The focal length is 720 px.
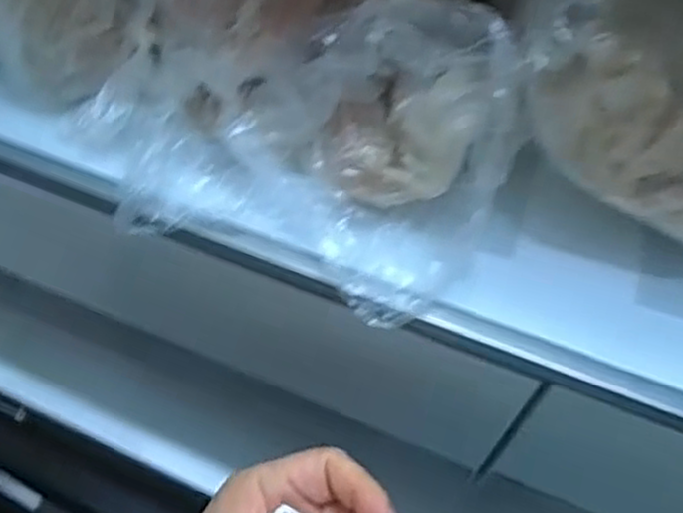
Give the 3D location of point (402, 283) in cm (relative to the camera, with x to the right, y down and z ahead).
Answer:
(2.7, 1.2, 35.3)

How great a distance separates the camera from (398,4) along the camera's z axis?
0.999 ft

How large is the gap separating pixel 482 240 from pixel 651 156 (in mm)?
85

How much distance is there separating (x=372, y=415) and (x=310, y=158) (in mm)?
313

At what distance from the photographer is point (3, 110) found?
15.36 inches

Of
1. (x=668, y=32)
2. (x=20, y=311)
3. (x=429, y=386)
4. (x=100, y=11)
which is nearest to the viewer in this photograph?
(x=668, y=32)

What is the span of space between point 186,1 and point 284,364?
0.341 meters

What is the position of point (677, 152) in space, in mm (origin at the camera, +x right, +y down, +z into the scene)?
(138, -45, 326)

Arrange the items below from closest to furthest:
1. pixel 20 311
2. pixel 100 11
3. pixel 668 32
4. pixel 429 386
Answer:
pixel 668 32, pixel 100 11, pixel 20 311, pixel 429 386

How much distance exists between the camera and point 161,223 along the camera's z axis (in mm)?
362

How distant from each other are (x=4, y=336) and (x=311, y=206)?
1.094 feet

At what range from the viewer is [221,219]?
0.357 metres

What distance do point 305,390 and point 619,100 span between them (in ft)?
1.224

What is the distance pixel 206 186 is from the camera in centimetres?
37.2

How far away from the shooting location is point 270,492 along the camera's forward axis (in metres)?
0.318

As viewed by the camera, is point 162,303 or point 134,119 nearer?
point 134,119

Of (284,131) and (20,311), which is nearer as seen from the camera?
(284,131)

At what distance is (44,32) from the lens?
1.201 feet

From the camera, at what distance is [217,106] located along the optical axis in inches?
14.66

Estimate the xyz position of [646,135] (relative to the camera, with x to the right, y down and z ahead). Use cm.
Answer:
(12.5, -5.2, 32.3)

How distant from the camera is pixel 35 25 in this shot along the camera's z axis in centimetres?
36.6

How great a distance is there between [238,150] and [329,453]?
0.491ft

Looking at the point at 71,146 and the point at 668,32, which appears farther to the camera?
the point at 71,146
